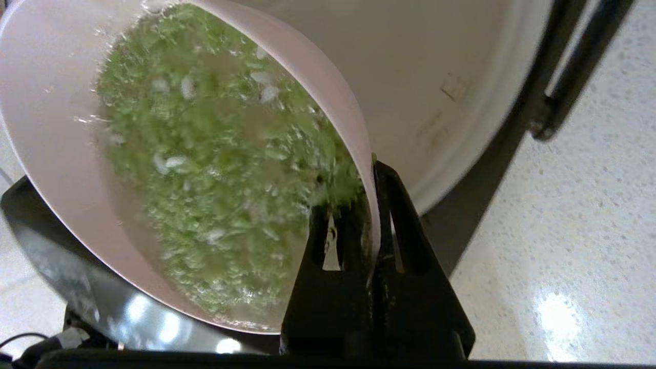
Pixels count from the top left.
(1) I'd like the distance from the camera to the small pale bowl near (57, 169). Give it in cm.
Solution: Approx. 15.5 cm.
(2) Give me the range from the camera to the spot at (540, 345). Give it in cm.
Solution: Approx. 31.4 cm.
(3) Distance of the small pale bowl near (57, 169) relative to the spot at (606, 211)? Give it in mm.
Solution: Approx. 367 mm.
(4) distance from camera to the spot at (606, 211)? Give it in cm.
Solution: Approx. 26.1 cm.
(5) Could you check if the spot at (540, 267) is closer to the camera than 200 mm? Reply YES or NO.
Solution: NO.
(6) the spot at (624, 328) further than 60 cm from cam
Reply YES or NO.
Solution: NO.
